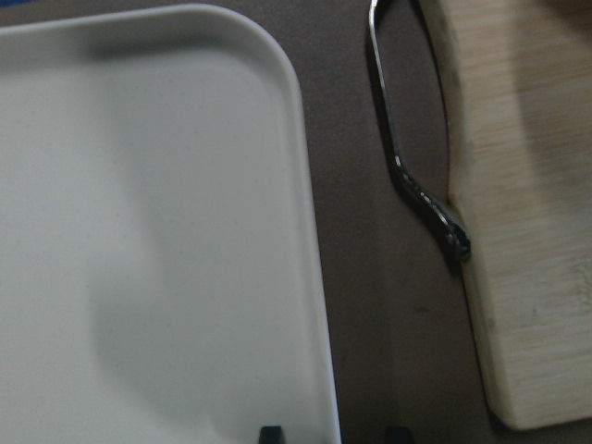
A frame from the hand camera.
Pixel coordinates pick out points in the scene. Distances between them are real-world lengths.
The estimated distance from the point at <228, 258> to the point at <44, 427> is 9 cm.
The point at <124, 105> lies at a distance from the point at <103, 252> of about 5 cm.
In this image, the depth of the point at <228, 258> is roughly 15 cm.
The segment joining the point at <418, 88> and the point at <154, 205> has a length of 10 cm.
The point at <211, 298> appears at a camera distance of 15 cm.
